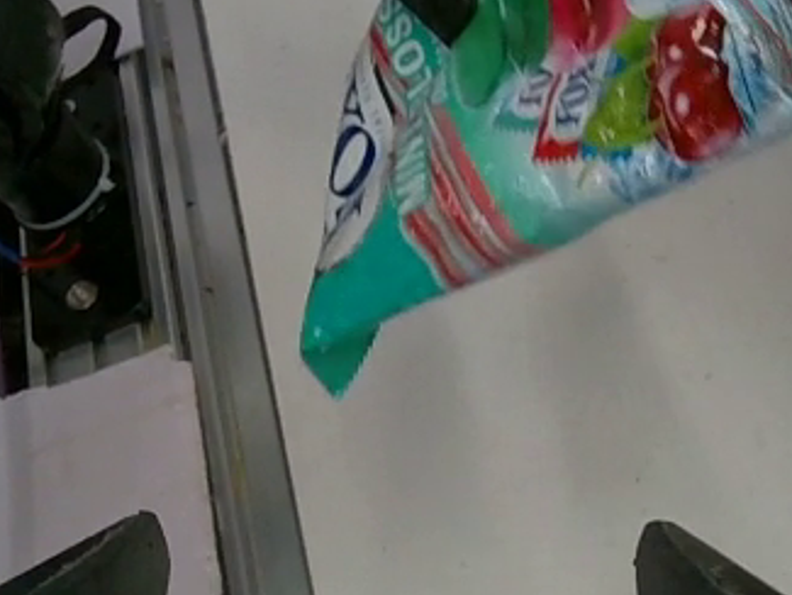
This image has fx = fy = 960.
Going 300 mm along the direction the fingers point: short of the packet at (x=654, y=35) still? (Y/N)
N
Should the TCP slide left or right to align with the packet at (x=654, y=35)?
right
